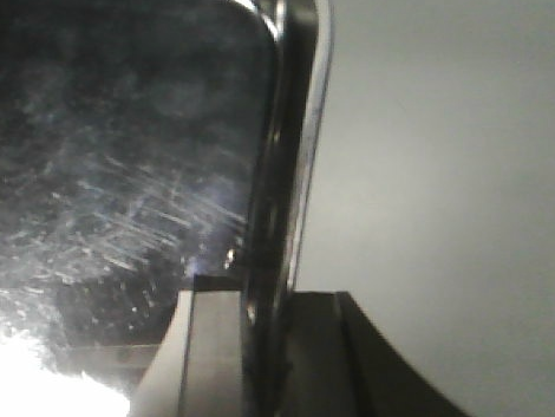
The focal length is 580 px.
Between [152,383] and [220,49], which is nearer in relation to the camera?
[152,383]

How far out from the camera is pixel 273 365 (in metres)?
0.106

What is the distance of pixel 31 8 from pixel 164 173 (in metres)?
0.053

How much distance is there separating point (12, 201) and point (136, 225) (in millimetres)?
30

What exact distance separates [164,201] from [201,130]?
0.065 ft

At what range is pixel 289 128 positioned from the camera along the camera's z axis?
0.150m

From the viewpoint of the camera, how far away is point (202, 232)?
143 millimetres

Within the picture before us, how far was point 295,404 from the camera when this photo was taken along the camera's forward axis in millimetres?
87

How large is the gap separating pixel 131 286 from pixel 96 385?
24 millimetres

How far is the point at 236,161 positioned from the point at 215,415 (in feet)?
0.245

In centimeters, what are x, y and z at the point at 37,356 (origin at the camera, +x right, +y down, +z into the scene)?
(-5.6, 3.5, 13.8)

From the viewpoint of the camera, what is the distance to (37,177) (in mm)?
139

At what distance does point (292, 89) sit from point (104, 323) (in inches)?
2.93

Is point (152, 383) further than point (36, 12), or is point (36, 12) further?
point (36, 12)

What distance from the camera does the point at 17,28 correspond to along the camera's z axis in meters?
0.141

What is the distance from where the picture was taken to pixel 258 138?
14.8cm

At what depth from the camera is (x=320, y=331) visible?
10.2 cm

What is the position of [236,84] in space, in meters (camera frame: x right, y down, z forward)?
(-0.010, -0.032, 0.147)

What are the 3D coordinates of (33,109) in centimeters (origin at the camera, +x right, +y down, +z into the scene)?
(-5.9, -2.4, 14.0)

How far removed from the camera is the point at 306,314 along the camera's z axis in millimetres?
106

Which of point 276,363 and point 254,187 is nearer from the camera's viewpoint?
point 276,363
